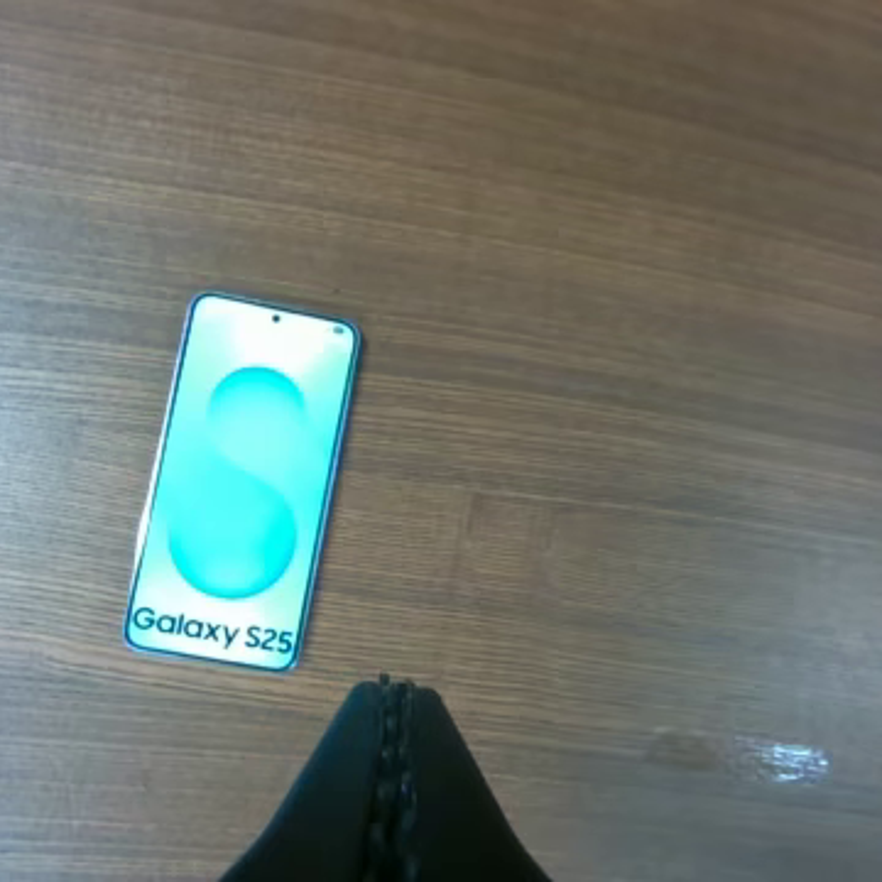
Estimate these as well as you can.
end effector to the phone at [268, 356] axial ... 0.24 m.
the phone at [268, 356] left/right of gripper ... Left.
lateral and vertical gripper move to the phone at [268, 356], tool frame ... Left by 0.05 m, down by 0.04 m.
